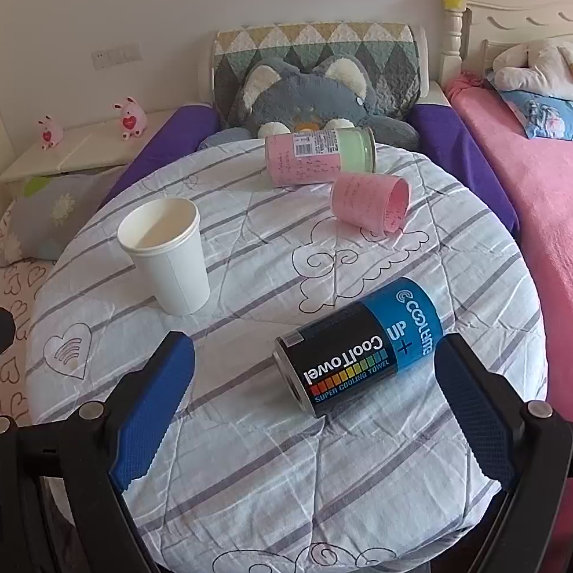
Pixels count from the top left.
(1) How far should the jaws open to grab the pink cup @ <369, 201>?
Solution: 5.7 centimetres
(2) Let me know the depth of the can @ <388, 329>.
Solution: 23.0 centimetres
(3) distance camera the pink cup @ <369, 201>
Solution: 35.7 centimetres
(4) how far between the grey plush toy @ <278, 99> and the pink cup @ <369, 201>
Solution: 72.8 centimetres
